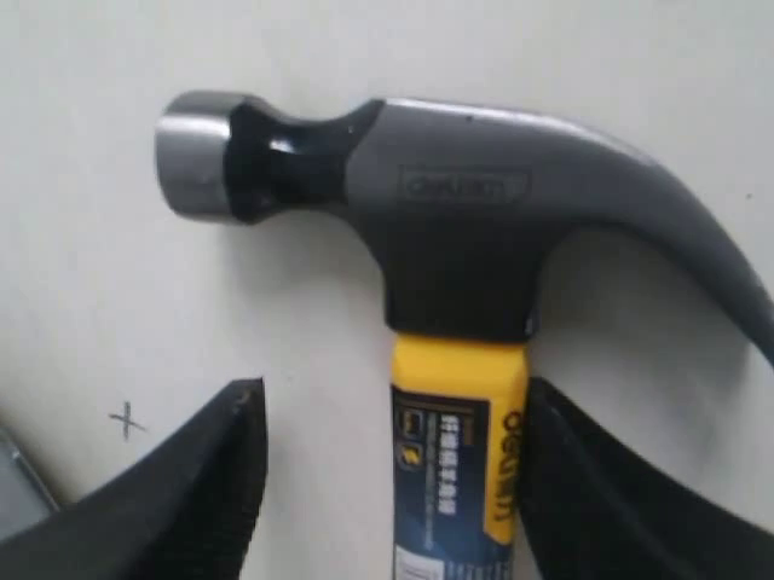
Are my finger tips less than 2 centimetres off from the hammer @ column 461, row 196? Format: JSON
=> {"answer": false}
